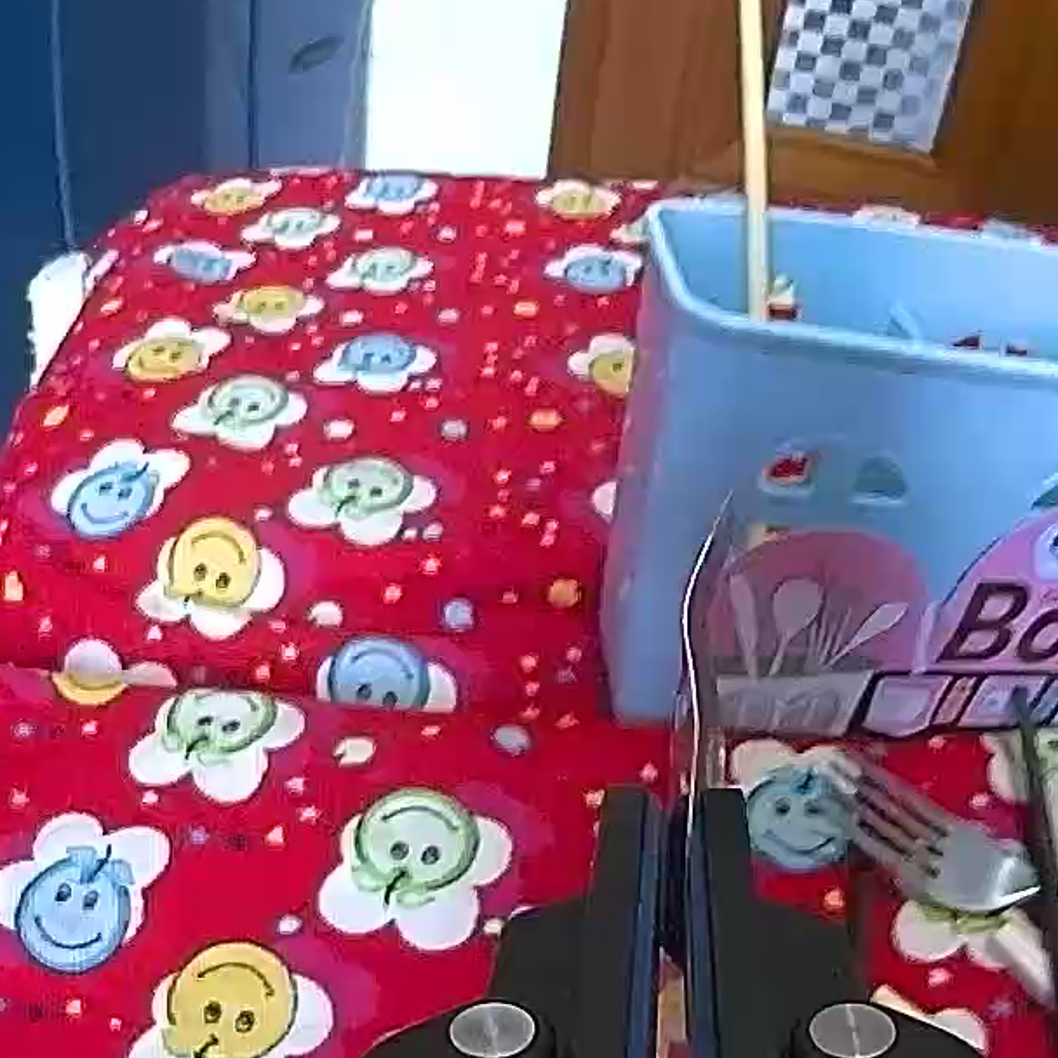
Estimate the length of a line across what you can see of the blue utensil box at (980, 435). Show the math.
Physical size ≈ 12.6 cm
Opposite edges: (949, 726), (1003, 233)
Apparent size = √((1003 − 949)² + (726 − 233)²) = 496 px
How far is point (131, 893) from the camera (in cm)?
19.3
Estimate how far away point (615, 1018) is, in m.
0.083
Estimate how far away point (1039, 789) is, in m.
0.243
